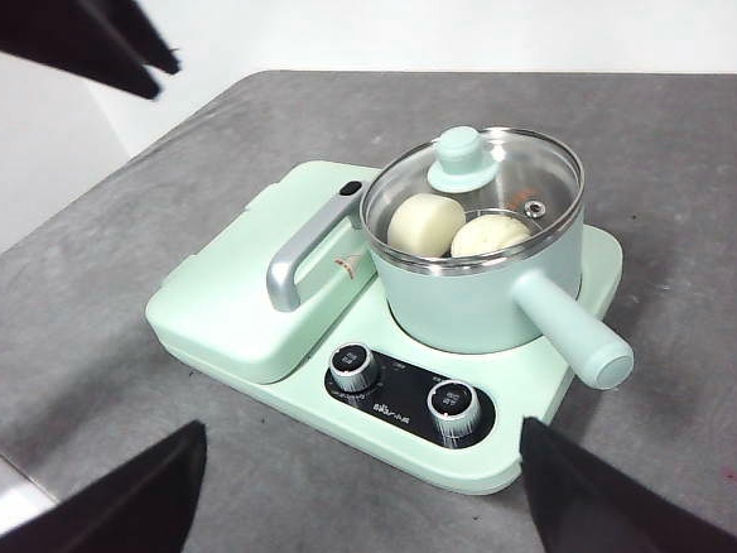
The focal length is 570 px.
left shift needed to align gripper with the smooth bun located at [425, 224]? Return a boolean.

false

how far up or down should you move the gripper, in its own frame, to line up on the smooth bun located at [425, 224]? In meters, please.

For the arm to point straight at the smooth bun located at [425, 224], its up/down shift in the gripper's frame is 0.029 meters down.

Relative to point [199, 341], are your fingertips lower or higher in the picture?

In the picture, the fingertips appear lower than point [199, 341].

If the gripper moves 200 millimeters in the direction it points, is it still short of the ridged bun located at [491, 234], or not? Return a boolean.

true

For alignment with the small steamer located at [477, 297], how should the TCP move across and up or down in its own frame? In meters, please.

Shift 0.076 meters to the right and 0.060 meters down.

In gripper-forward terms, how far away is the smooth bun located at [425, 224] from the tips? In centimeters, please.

About 31.8 centimeters.

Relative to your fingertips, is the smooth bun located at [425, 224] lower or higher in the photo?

The smooth bun located at [425, 224] is higher in the photo.

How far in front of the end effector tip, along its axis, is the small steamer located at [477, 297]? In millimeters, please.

244 millimeters ahead.

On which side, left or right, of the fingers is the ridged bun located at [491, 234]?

Pretty sure it's right.

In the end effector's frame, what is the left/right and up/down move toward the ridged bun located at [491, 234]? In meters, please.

Aligning the claw with the ridged bun located at [491, 234] in the end effector's frame takes 0.092 meters to the right and 0.029 meters down.

